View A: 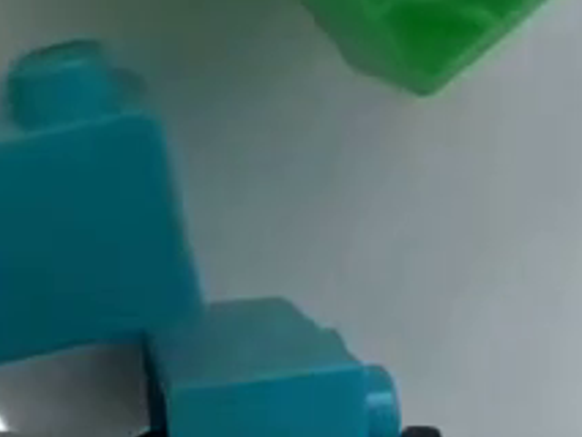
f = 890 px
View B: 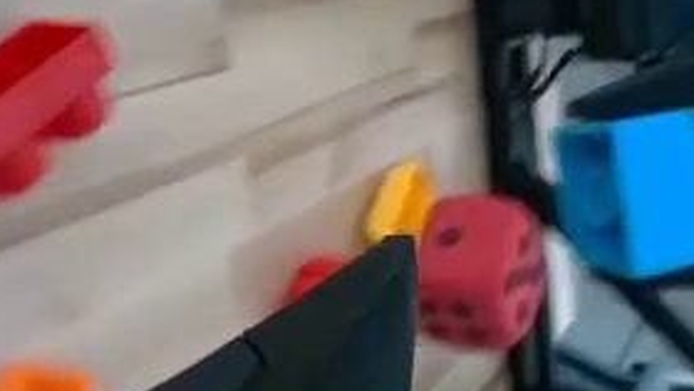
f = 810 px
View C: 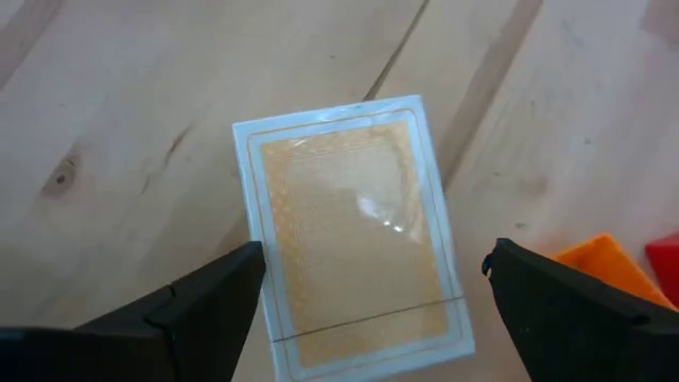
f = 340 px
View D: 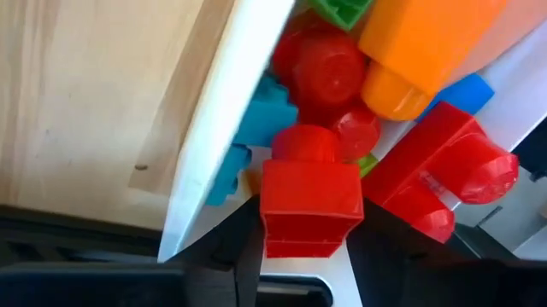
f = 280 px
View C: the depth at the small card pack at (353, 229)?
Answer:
about 11.3 centimeters
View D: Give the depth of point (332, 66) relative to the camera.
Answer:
about 9.5 centimeters
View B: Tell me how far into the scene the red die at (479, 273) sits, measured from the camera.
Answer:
about 50.6 centimeters
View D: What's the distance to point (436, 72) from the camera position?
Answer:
about 8.0 centimeters
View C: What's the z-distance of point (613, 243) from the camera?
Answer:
about 12.0 centimeters
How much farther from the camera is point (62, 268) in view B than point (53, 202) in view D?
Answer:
19.9 centimeters
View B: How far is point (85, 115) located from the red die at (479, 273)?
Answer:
about 27.2 centimeters
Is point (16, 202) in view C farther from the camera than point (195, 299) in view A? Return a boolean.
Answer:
true
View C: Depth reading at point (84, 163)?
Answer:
about 12.3 centimeters
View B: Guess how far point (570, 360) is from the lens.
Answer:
about 77.1 centimeters
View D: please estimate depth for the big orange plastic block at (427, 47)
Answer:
about 7.8 centimeters
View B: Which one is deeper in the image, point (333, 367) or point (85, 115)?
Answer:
point (85, 115)
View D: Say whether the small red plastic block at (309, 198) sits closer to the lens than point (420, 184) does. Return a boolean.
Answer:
true
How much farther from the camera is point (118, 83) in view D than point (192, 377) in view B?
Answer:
4.7 centimeters
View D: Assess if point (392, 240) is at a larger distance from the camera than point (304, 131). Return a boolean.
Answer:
false
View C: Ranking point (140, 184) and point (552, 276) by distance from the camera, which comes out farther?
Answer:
point (140, 184)
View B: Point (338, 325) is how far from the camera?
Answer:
about 8.0 centimeters
